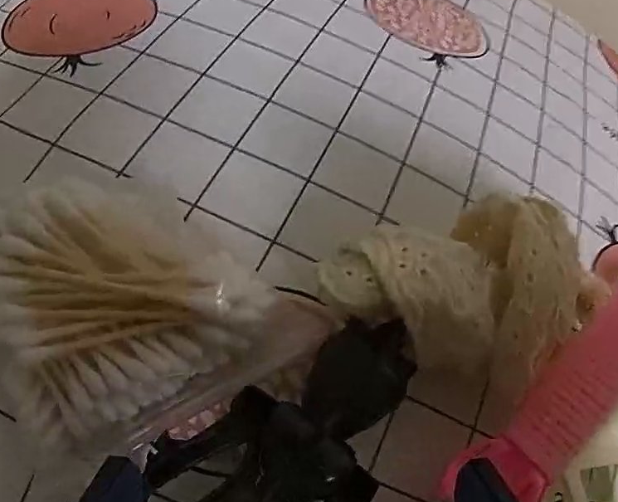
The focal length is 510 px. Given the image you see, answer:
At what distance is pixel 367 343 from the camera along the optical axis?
0.132 meters

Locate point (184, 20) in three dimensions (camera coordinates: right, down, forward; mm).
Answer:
(-55, -107, 210)

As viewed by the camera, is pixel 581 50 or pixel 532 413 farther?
pixel 581 50

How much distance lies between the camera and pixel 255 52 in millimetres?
209

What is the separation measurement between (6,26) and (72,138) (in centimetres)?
8.7

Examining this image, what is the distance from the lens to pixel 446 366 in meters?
0.138

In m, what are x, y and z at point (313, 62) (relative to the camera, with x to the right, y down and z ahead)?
(0.003, -0.084, 0.215)

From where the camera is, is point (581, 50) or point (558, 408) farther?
point (581, 50)

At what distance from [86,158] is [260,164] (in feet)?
0.204

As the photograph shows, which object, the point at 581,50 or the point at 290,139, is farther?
the point at 581,50

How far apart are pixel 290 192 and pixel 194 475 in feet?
0.329

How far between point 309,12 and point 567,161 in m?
0.146

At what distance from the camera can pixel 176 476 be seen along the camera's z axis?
0.128 m

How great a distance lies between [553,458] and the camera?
4.61 inches

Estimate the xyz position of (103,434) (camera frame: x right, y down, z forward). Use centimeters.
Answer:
(-5.3, 4.5, 11.6)

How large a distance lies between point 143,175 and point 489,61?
191 millimetres

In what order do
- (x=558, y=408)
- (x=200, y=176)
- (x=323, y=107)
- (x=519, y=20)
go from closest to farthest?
(x=558, y=408)
(x=200, y=176)
(x=323, y=107)
(x=519, y=20)

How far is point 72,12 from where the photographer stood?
200 mm

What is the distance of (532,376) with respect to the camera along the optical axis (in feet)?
0.411

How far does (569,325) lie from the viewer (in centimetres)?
12.7

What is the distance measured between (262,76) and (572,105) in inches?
6.99

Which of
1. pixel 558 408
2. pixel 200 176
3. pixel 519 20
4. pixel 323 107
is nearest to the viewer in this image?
pixel 558 408

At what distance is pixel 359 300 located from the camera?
132mm
